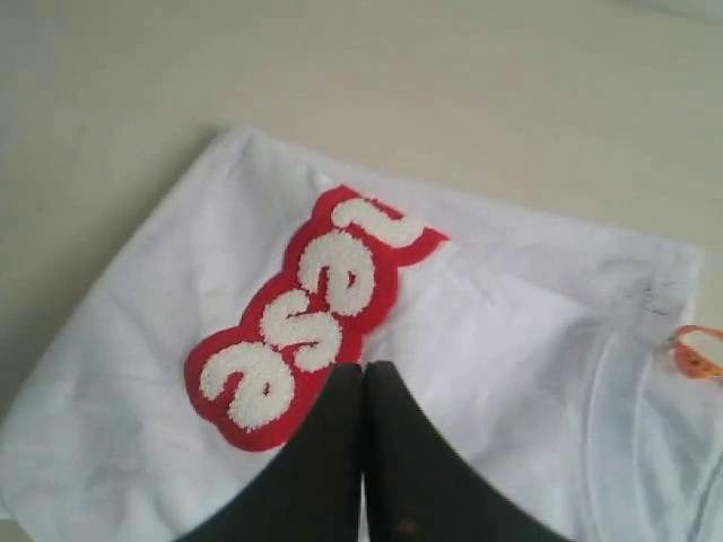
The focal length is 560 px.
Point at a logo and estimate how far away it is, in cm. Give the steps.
Location: (257, 373)
Opposite edges: (217, 425), (396, 210)
Size in the image = √((396 - 217)² + (425 - 210)²) = 280 px
Real size ≈ 15.0 cm
Distance from the camera = focal length · real size / size in the image = 560 · 15.0 / 280 = 30.0 cm
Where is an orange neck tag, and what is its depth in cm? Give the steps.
Location: (696, 343)
Opposite edges: (697, 325), (697, 378)
Size in the image = 378 - 325 = 53 px
Real size ≈ 2.8 cm
Distance from the camera = focal length · real size / size in the image = 560 · 2.8 / 53 = 29.6 cm
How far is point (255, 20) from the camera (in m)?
0.45
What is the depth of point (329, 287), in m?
0.30
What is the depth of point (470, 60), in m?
0.40
